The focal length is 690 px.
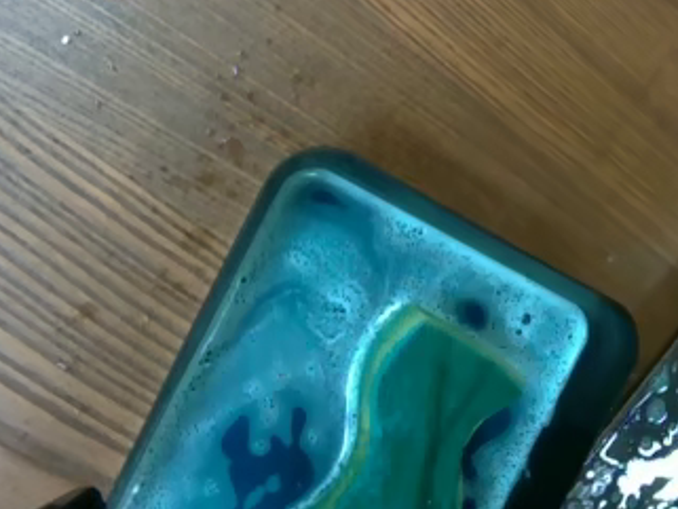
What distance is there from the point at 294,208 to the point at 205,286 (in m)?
0.051

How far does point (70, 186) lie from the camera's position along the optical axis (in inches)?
11.86

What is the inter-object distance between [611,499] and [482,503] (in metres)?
0.078

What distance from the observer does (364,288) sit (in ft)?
1.048

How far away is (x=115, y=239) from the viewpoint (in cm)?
30.6

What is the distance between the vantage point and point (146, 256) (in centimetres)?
30.8

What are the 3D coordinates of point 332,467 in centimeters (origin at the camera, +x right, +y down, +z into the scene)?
(-0.2, 10.1, 32.6)

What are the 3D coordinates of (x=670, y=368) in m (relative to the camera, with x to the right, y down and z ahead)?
(0.181, 0.062, 0.348)

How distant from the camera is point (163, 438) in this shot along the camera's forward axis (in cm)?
31.5

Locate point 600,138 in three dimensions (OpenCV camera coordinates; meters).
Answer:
(0.131, -0.059, 0.331)

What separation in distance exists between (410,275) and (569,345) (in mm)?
91

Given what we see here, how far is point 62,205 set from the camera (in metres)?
0.302

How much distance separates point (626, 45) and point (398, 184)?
5.38 inches

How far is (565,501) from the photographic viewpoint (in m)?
0.346

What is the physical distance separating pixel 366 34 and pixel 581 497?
10.21 inches

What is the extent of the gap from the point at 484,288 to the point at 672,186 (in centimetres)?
11.7

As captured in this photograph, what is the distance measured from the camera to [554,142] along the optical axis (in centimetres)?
32.8

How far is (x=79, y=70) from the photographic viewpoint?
297 mm
